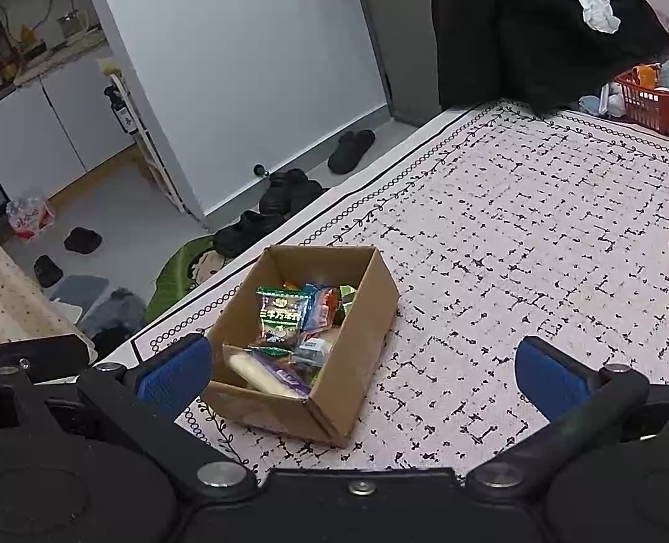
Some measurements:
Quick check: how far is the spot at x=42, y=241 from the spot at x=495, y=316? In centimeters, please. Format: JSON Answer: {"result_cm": 230}
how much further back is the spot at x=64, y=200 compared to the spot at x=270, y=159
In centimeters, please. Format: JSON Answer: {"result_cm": 60}
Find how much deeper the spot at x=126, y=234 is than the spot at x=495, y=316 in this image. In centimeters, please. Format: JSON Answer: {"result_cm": 136}
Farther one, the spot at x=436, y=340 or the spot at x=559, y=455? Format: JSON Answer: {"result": "spot at x=436, y=340"}
